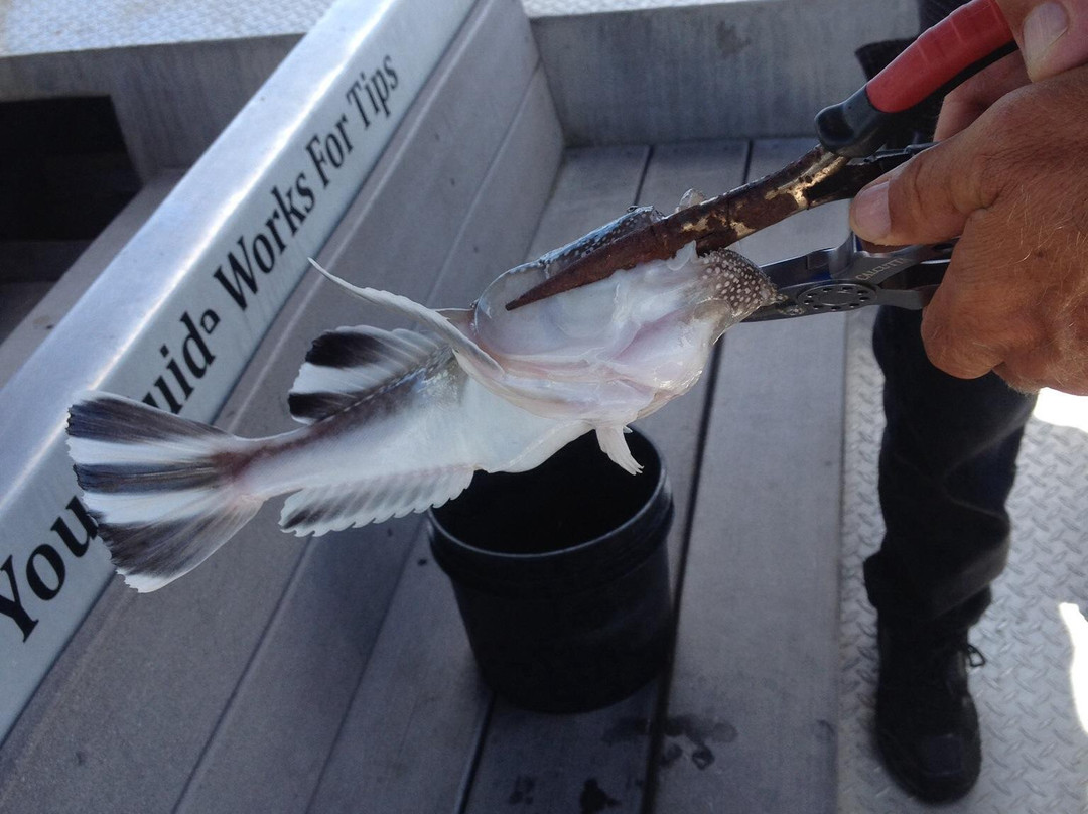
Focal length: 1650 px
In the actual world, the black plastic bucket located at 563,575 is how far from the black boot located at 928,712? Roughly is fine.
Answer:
0.4 m
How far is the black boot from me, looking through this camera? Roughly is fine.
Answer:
1.7 m
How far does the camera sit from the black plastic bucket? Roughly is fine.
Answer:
1.6 m
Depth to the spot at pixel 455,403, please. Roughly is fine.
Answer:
1.3 m
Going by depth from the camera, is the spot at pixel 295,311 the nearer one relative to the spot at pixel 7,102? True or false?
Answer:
True
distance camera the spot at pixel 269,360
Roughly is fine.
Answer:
1.6 m
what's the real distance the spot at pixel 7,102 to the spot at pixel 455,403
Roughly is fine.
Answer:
1.5 m
